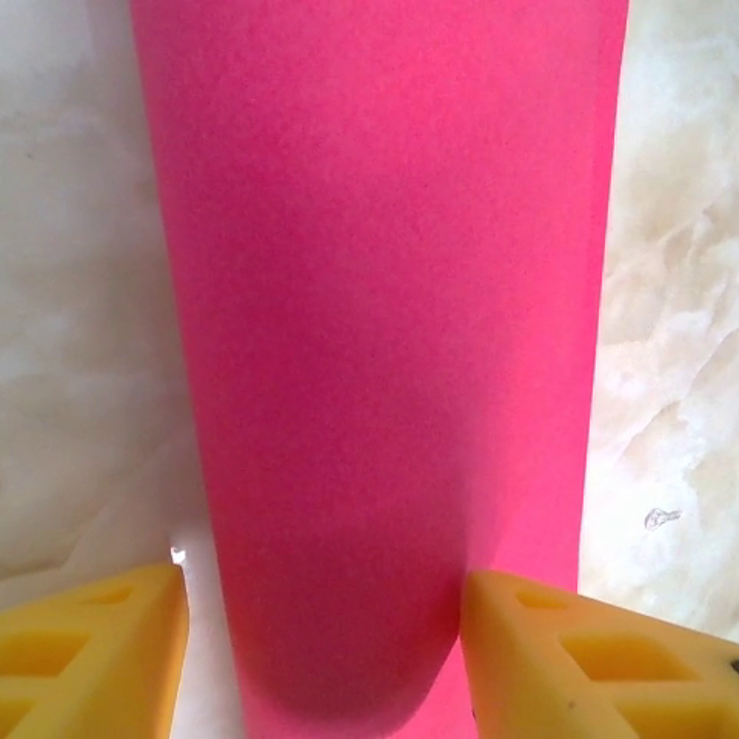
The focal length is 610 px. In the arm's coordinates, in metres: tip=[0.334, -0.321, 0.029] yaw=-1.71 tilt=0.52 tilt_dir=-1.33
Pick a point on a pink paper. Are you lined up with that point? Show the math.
Pink paper: pixel (414, 462)
Where the gripper would land: (326, 595)
Error right in the image: about 0.013 m
Error up in the image: about 0.021 m
Image right, in the arm's axes = (cos(yaw), sin(yaw)) = (cos(-1.71), sin(-1.71)) = (-0.139, -0.990)
Image up, in the arm's axes = (-sin(yaw), cos(yaw)) = (0.990, -0.139)
Move = error right * image right + error up * image up = 0.013 * (-0.139, -0.990) + 0.021 * (0.990, -0.139) = (0.019, -0.016) m
Goal = tip + move = (0.334, -0.321) + (0.019, -0.016) = (0.353, -0.337) m
Length of the move = sqrt(0.019^2 + (-0.016)^2) = 0.025 m
Lined up (within 0.02 m)? 0.025 >= 0.02, so no
